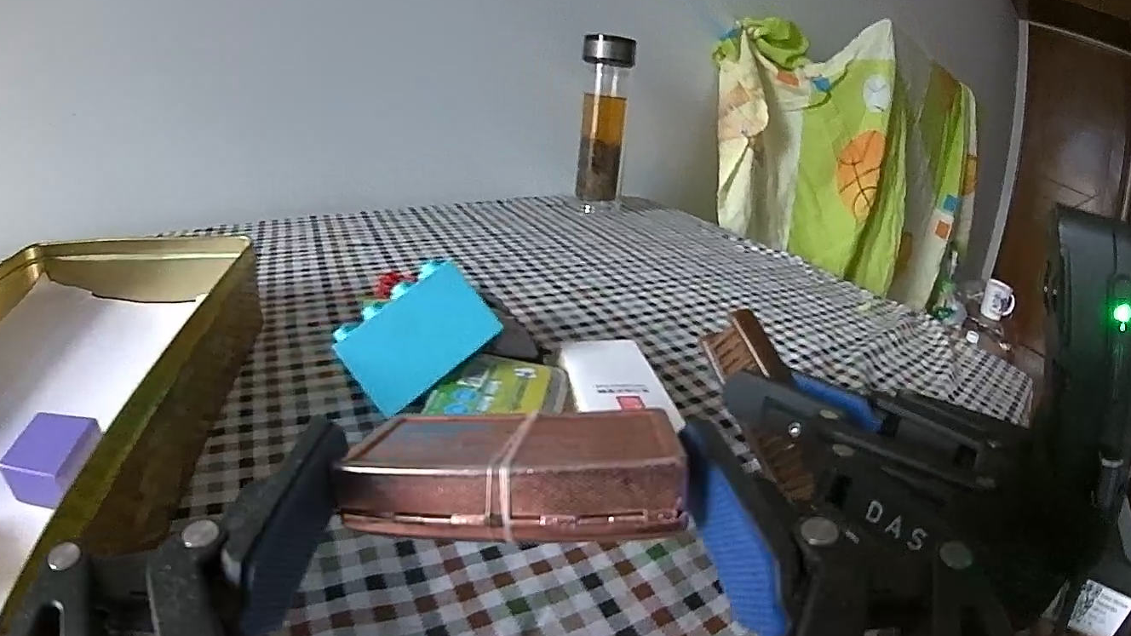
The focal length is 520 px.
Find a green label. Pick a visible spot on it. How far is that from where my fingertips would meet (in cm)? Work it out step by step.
Where the fingertips would meet: at (509, 424), depth: about 13.1 cm
Green label: at (496, 390), depth: about 21.1 cm
Forward = object depth - fingertip depth = 21.1 - 13.1 = 8.0 cm
Right of the fingertips: about -0.6 cm
Down from the fingertips: about 0.7 cm
Total distance = sqrt(forward^2 + right^2 + down^2) = sqrt(8.0^2 + (-0.6)^2 + 0.7^2) = 8.1 cm
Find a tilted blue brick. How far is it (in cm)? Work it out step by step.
Location: (419, 346)
Edges: (356, 382), (474, 288)
Span in the image = sqrt((474 - 356)^2 + (382 - 288)^2) = 151 px
Actual span: about 6.3 cm
Distance from the camera = focal length * actual span / span in the image = 520 * 6.3 / 151 = 21.7 cm
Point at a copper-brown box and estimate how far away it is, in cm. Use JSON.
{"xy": [513, 479], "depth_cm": 9.2}
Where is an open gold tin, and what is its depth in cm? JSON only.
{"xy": [186, 381], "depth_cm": 17.8}
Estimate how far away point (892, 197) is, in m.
0.71
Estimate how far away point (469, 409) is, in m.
0.20
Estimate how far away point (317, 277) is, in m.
0.37
